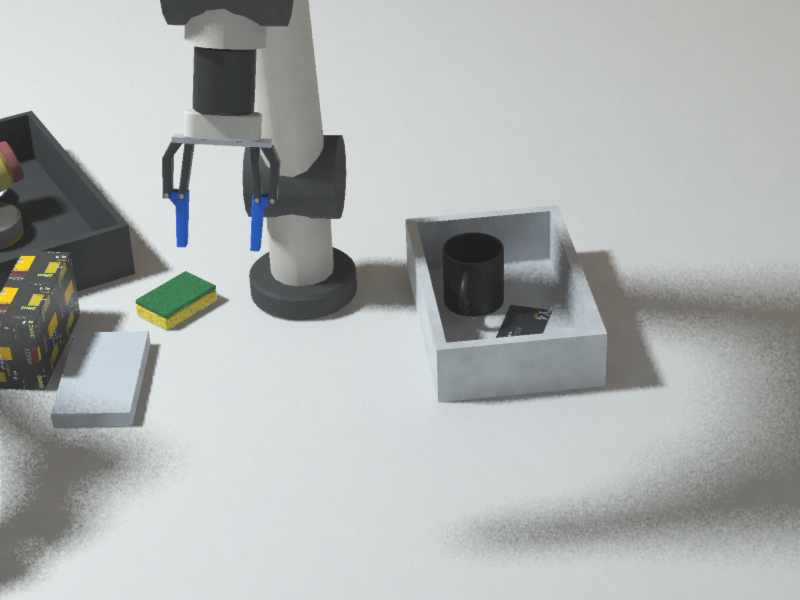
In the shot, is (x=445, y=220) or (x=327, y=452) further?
(x=445, y=220)

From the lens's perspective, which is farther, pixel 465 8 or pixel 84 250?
pixel 465 8

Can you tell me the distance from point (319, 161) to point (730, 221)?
1.984ft

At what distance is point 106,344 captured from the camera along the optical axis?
224.9cm

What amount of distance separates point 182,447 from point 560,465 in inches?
17.01

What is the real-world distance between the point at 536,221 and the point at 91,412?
2.077 feet

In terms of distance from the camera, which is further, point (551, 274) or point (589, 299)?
point (551, 274)

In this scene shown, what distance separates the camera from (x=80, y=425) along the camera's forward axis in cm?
214.3

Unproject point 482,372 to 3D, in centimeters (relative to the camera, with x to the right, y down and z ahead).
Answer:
(9.6, 8.5, 214.5)

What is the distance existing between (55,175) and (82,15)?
1.946 feet

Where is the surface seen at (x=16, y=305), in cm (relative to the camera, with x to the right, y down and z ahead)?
(-45.8, 0.7, 219.4)

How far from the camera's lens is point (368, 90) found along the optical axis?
9.332ft

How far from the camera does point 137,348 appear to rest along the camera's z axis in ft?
7.348

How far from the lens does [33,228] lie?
8.277ft

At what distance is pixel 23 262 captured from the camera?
89.56 inches

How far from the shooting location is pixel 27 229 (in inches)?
99.25

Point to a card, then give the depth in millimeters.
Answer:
[523,321], 2290 millimeters

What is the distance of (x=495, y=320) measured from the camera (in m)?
2.295
